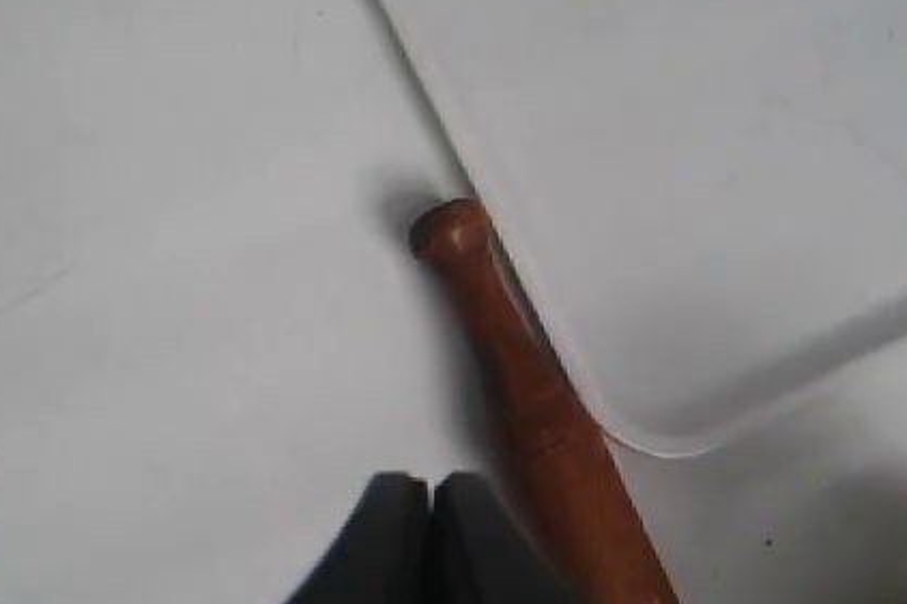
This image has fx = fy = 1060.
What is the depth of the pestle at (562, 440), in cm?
30.3
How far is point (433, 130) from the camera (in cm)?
34.2
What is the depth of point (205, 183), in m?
0.327
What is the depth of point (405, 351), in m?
0.323
